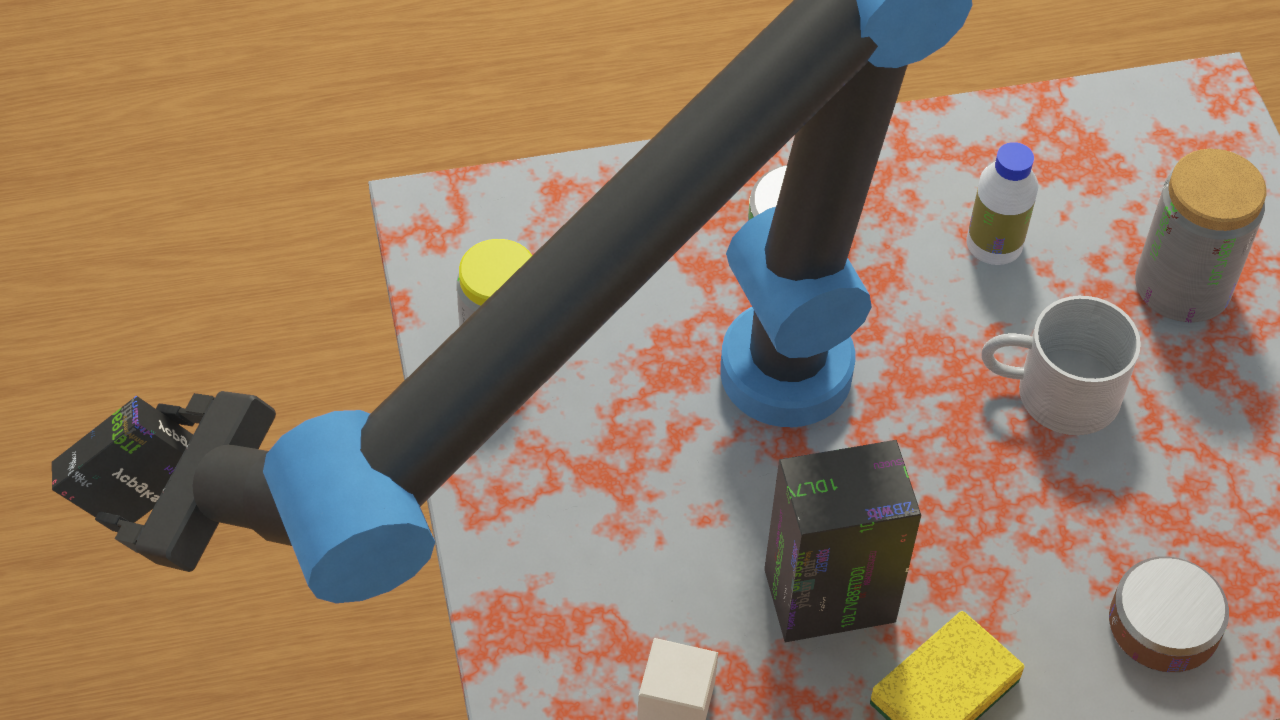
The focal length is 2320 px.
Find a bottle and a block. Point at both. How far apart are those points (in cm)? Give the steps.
Bottle: pixel (1003, 206), depth ~ 189.8 cm
Block: pixel (677, 682), depth ~ 167.4 cm
Offset across the image ~ 45.0 cm
Depth offset = 189.8 - 167.4 = 22.4 cm
Straight-line distance = sqrt(offset across the image**2 + depth offset**2) = sqrt(45.0**2 + 22.4**2) = 50.3 cm
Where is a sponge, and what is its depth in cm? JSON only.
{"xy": [949, 676], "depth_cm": 170.9}
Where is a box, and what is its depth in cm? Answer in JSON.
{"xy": [840, 539], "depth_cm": 163.6}
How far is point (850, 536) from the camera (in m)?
1.635
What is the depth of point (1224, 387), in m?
1.894
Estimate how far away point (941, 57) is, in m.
3.160
